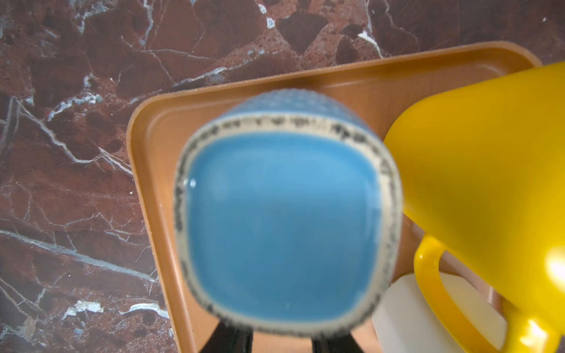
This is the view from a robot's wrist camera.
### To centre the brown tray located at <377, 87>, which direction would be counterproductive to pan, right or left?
left

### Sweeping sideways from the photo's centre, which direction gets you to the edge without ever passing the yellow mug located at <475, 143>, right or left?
left

